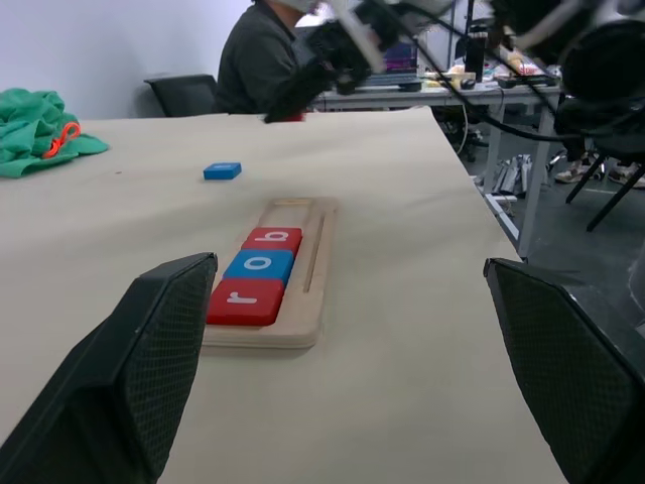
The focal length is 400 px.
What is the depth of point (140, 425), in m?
0.06
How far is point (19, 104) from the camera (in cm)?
49.2
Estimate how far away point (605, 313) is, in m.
0.07
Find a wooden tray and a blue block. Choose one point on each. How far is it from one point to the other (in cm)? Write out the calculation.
Wooden tray: at (296, 327), depth ≈ 16.3 cm
Blue block: at (252, 264), depth ≈ 20.2 cm
Difference across the image ≈ 3.5 cm
Depth difference = 20.2 - 16.3 = 3.9 cm
Straight-line distance = √(difference across the image² + depth difference²) = √(3.5² + 3.9²) = 5.2 cm
